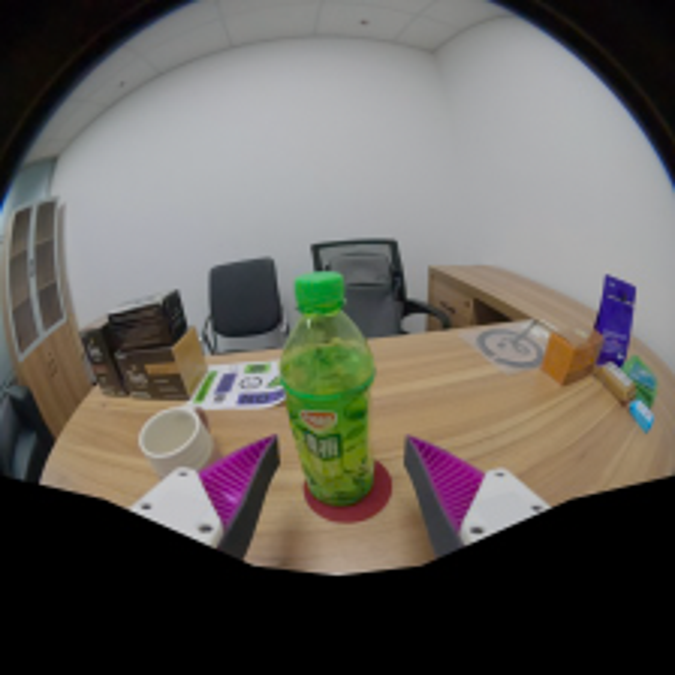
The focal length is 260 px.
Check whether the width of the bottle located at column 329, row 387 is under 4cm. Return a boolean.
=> false
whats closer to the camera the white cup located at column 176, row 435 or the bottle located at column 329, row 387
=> Should be the bottle.
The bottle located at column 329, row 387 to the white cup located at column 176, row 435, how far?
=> That's roughly 214mm.
